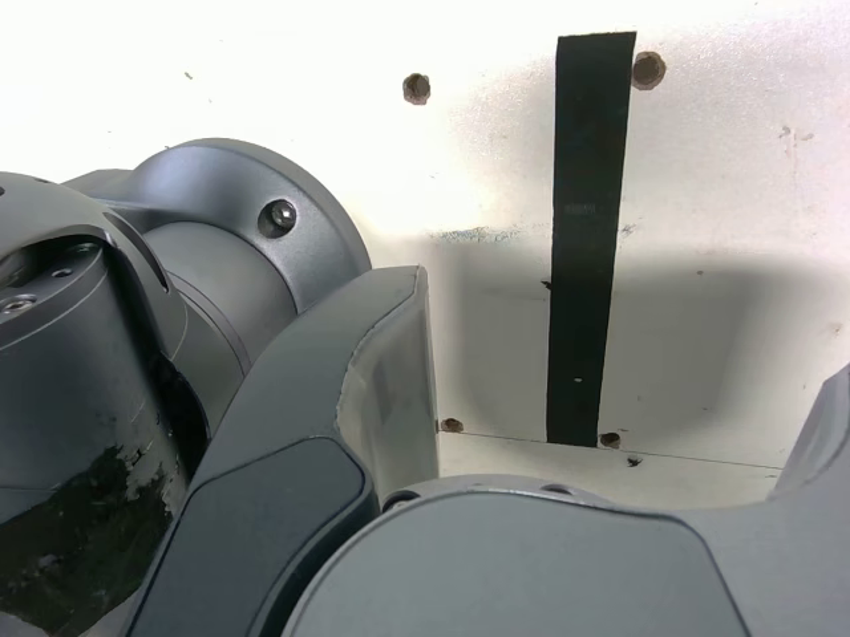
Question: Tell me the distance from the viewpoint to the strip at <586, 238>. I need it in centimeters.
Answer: 16.5 cm

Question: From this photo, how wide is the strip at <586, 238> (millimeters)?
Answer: 19 mm

